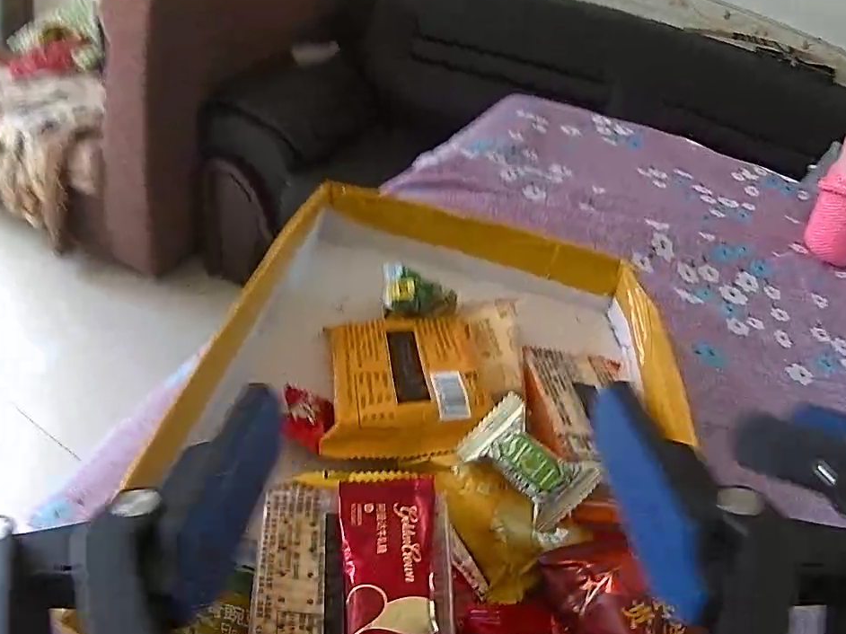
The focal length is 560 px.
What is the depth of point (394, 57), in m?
1.603
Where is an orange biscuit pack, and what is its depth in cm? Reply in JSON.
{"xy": [406, 374], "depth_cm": 24.8}
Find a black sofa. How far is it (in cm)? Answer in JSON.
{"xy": [554, 51], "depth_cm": 152.0}
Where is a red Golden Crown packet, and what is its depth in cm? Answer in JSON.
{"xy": [389, 591], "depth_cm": 15.0}
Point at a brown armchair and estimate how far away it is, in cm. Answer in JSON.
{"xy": [177, 87], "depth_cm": 118.4}
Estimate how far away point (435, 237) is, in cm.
37.5
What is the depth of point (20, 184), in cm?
135.0
